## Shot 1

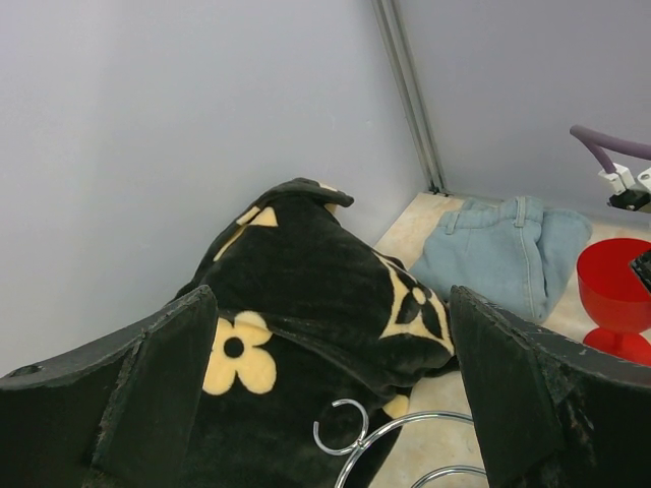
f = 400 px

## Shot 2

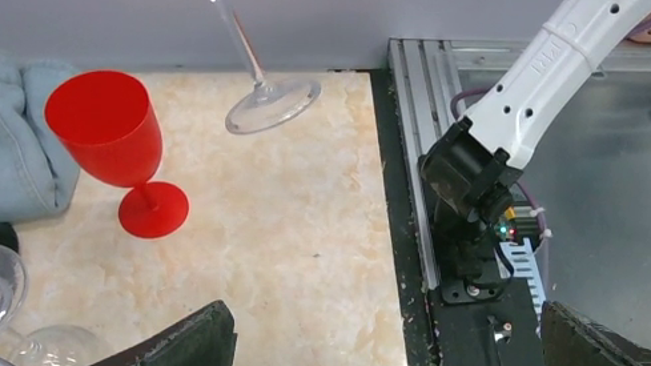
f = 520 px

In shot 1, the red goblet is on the right.
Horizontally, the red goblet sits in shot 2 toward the left.
